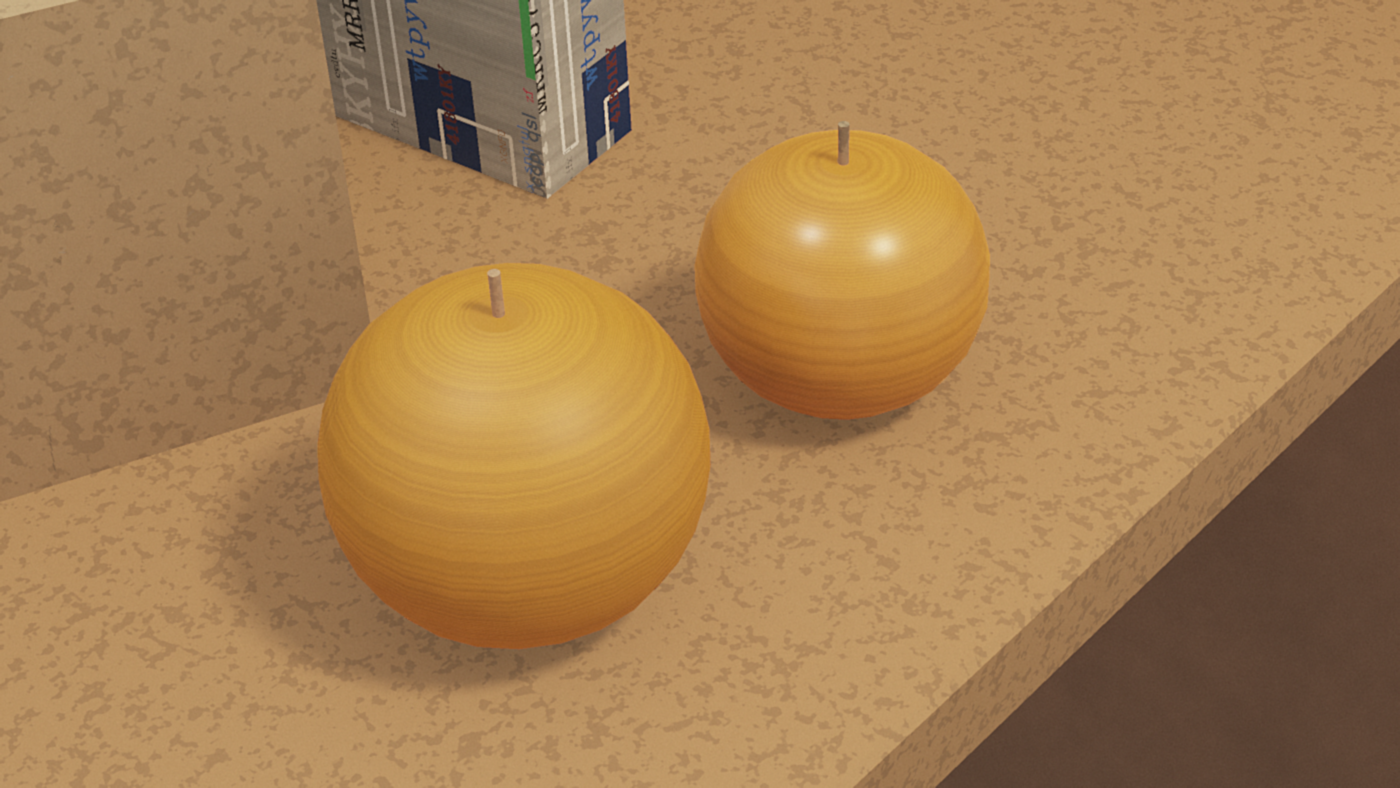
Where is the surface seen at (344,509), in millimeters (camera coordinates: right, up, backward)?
(-70, -23, -432)

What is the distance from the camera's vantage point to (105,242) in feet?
1.560

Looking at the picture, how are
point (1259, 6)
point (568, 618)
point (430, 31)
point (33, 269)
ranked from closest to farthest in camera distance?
point (568, 618)
point (33, 269)
point (430, 31)
point (1259, 6)

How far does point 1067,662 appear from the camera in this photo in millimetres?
942

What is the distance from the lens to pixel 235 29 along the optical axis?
45.8cm

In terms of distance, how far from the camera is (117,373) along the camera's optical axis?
49.7 cm

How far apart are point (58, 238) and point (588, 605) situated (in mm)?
143

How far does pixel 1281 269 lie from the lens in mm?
555

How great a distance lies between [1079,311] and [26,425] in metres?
0.254

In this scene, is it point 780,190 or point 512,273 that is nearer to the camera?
point 512,273

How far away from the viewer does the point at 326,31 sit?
60.3 cm

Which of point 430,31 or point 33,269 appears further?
point 430,31

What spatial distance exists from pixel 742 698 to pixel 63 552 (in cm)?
15.9

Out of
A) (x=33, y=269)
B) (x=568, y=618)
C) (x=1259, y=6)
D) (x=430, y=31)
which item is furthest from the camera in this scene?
(x=1259, y=6)

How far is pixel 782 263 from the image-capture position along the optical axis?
0.477 m

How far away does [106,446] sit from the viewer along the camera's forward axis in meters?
0.508

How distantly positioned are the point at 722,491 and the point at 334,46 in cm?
19.1

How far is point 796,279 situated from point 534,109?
12.4 centimetres

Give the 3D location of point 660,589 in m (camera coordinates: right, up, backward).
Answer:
(-0.009, -0.043, -0.476)

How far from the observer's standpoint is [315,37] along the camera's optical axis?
1.534 feet

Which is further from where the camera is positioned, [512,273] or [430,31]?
[430,31]

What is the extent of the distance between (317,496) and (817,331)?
4.81 inches

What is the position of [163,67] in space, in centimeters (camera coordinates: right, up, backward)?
(-11.2, 6.8, -45.6)
